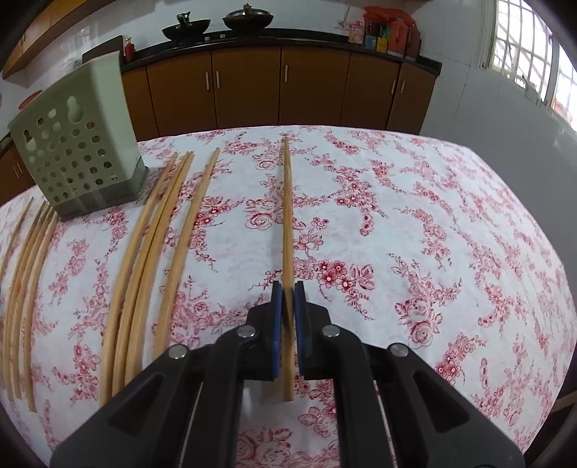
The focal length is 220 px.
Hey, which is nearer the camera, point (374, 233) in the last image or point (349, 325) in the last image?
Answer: Point (349, 325) in the last image
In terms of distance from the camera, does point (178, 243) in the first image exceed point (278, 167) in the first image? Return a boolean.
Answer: False
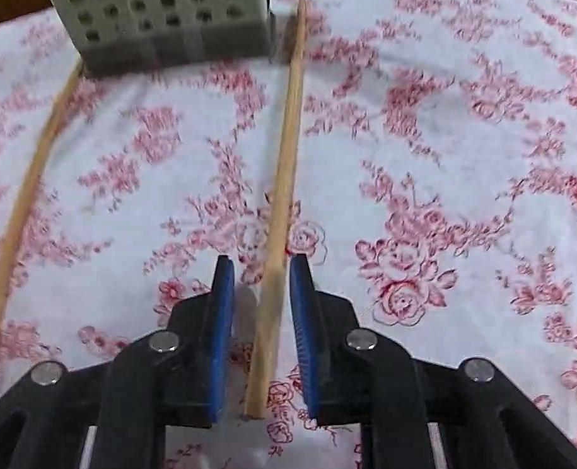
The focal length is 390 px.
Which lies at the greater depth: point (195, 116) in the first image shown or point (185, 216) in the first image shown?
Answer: Point (195, 116) in the first image shown
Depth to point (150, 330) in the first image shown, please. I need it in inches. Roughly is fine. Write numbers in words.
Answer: Four inches
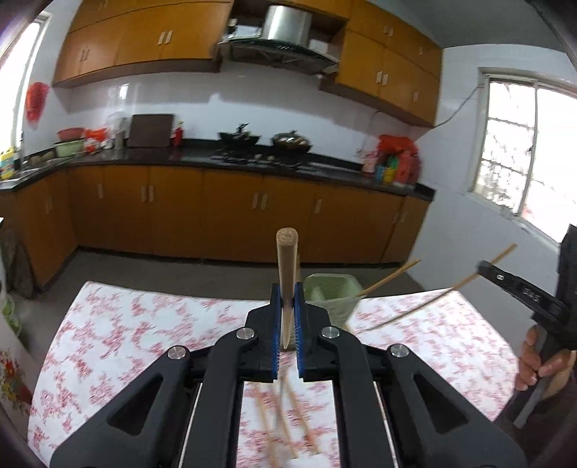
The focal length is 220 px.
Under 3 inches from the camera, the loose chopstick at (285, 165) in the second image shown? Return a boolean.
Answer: False
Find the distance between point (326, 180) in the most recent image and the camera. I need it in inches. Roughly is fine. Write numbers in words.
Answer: Fifty-nine inches
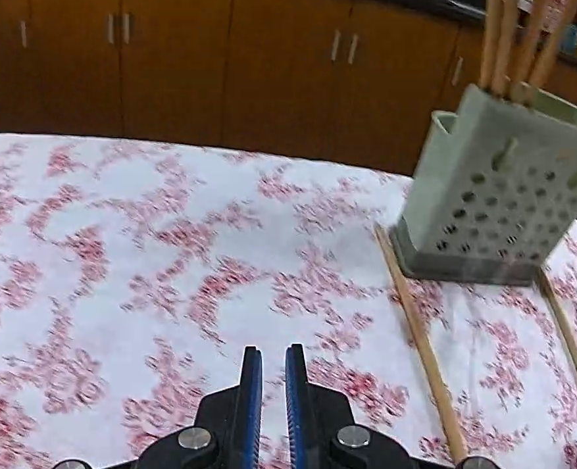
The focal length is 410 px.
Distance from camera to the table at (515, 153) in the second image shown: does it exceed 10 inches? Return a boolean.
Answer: False
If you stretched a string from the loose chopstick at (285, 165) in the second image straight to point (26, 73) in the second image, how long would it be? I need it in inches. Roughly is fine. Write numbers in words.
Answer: Nine inches
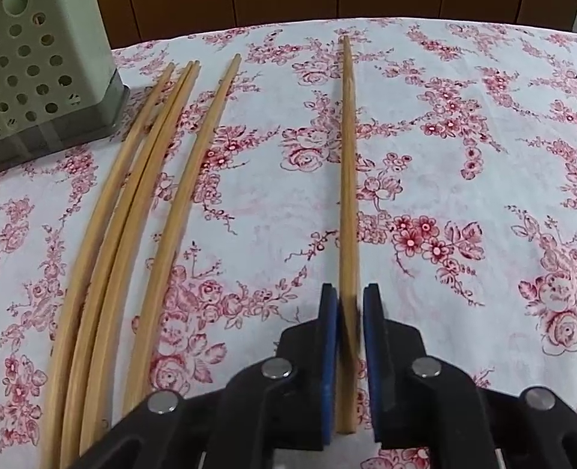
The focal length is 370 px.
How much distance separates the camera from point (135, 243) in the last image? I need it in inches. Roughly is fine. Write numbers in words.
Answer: Six inches
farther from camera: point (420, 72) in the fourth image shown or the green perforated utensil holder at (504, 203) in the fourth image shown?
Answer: Point (420, 72) in the fourth image shown
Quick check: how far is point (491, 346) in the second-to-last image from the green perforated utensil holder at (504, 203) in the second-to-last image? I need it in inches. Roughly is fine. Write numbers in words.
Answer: Four inches
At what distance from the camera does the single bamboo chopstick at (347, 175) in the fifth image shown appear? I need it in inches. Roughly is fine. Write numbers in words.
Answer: Seven inches
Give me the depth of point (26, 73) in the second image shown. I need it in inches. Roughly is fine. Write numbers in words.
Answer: Nine inches
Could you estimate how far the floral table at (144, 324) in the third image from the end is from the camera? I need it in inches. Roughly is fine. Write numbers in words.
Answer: Fourteen inches
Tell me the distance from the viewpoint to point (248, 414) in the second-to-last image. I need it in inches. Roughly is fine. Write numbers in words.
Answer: Three inches
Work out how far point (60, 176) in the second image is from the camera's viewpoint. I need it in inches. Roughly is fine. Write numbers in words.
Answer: Seven inches
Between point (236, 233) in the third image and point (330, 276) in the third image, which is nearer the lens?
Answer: Point (330, 276) in the third image
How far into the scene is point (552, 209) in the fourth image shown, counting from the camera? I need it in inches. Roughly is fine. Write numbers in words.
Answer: Ten inches
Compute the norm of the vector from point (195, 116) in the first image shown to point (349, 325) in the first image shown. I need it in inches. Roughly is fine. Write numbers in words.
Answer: Fifty-four inches
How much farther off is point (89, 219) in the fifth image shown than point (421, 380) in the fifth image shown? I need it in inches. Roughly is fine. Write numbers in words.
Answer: Four inches
